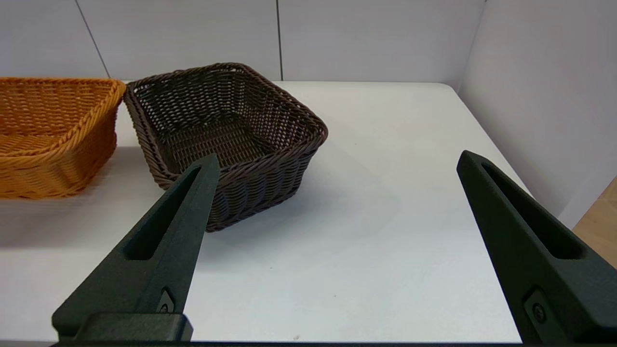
Operator: Between pixel <289, 76> and pixel <595, 166>, which is further from where the shot was taken?
Robot: I think pixel <289, 76>.
Operator: Could you check if pixel <276, 24> is closer to the camera than 300 millimeters?
Robot: Nope
Operator: does pixel <490, 56> sit closer to the lens than pixel <251, 85> does
Robot: Nope
Operator: Determine whether pixel <337, 324> or pixel <138, 185> is closer to the camera.
Robot: Pixel <337, 324> is the nearer one.
Operator: How far do you reckon pixel <276, 24> is from pixel <289, 76>?
Robot: I'd say 116 millimeters.
Operator: how far is pixel <595, 166> from pixel <138, 185> in real life
Robot: Close to 599 millimeters.
Operator: How far is pixel <337, 324> to pixel <251, 85>?
Robot: Best guess: 372 millimeters.
